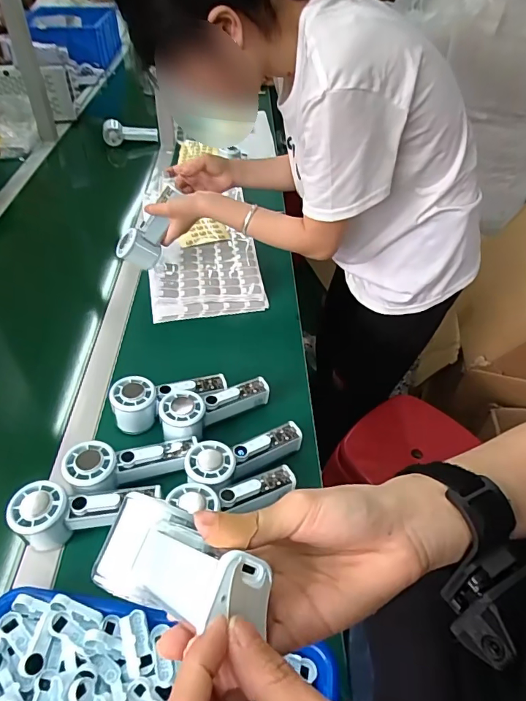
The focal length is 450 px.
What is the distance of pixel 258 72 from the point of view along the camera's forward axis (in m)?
0.643

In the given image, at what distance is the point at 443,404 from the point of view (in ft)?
4.030

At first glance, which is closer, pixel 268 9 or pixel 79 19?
pixel 268 9

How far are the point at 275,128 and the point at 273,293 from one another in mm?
1141

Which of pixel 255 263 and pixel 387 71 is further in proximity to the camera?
pixel 255 263

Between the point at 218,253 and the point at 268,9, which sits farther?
the point at 218,253

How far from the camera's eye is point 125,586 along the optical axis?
26.7 centimetres

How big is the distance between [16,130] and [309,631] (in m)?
1.464

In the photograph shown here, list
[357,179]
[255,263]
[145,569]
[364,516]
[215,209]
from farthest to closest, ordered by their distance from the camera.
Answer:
1. [255,263]
2. [215,209]
3. [357,179]
4. [145,569]
5. [364,516]

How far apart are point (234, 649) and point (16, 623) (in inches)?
14.23

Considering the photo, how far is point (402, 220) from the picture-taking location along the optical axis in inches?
30.67

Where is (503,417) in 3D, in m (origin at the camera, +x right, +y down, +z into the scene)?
(0.623, 0.173, 1.153)

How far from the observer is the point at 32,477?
136.8 cm

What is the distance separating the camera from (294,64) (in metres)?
0.644

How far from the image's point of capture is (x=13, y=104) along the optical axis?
134.0 cm

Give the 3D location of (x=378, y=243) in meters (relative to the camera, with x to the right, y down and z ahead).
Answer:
(0.218, -0.203, 0.843)

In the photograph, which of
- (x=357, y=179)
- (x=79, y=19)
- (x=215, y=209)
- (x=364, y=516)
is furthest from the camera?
(x=79, y=19)

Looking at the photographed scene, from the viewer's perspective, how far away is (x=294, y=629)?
8.36 inches

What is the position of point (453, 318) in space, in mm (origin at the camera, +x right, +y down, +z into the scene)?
(563, -94, 1319)

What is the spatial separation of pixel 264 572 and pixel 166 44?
677 millimetres

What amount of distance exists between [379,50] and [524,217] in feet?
2.375

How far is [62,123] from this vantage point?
138.9 centimetres

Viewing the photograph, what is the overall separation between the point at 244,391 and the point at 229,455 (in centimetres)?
11.5
